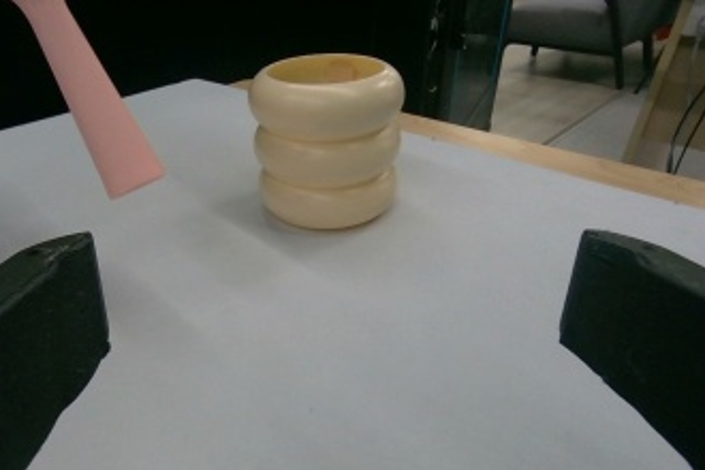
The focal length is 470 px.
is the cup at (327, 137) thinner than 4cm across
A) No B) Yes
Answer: A)
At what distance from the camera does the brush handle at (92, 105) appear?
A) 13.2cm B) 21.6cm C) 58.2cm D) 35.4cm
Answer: B)
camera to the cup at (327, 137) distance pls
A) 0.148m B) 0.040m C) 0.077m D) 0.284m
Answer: D)
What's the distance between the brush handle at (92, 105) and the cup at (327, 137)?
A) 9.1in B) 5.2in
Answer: B)
